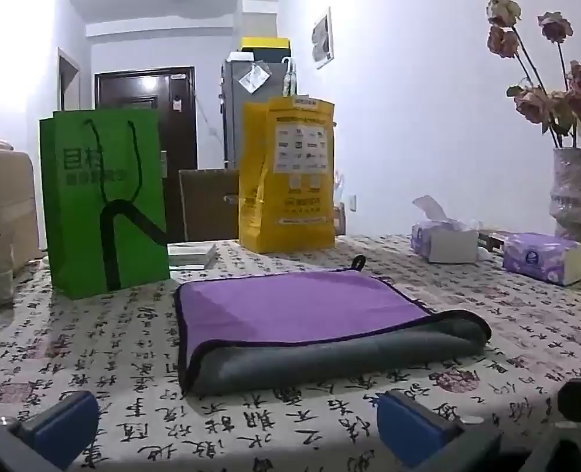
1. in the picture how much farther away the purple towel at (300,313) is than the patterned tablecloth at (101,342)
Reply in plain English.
The depth of the purple towel at (300,313) exceeds that of the patterned tablecloth at (101,342) by 9.1cm.
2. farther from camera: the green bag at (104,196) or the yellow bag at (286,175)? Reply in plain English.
Of the green bag at (104,196) and the yellow bag at (286,175), the camera is farther from the yellow bag.
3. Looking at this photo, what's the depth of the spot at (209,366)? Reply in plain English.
The spot at (209,366) appears at a camera distance of 32.3cm.
